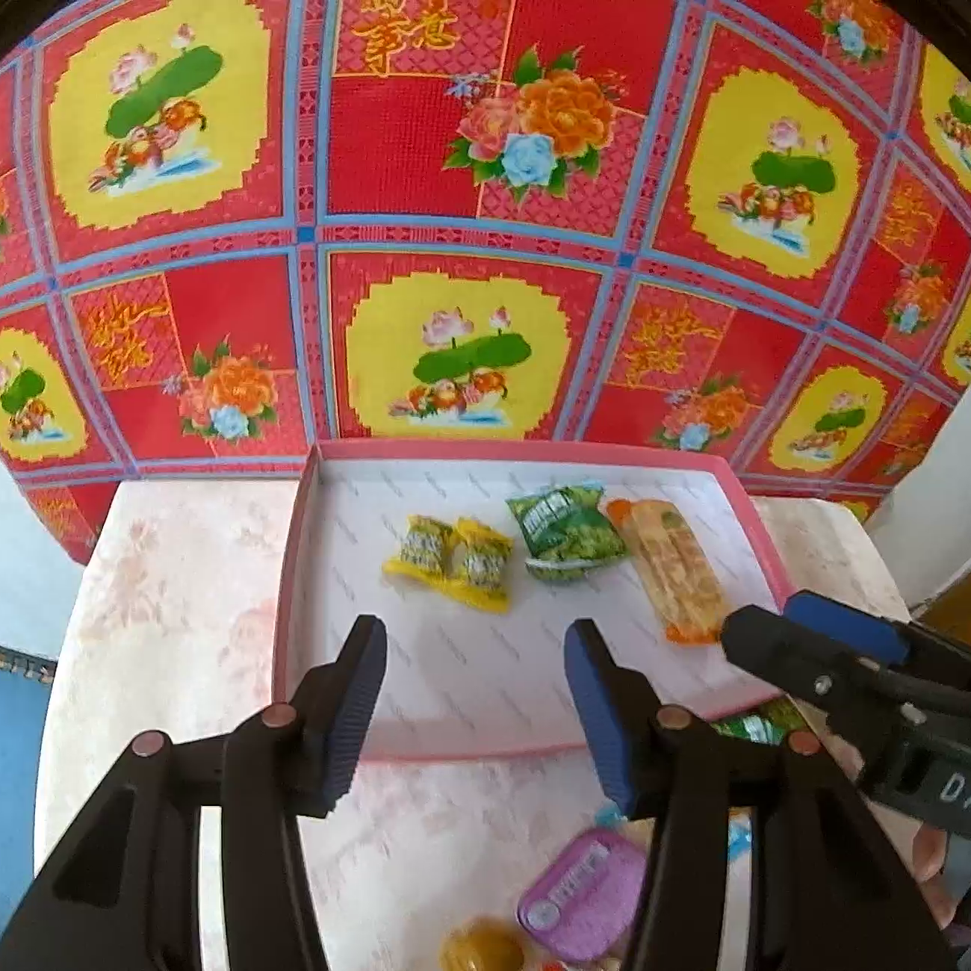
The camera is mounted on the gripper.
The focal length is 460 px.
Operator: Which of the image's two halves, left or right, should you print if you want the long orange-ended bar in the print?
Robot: right
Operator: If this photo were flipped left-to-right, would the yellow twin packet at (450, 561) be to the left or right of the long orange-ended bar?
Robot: right
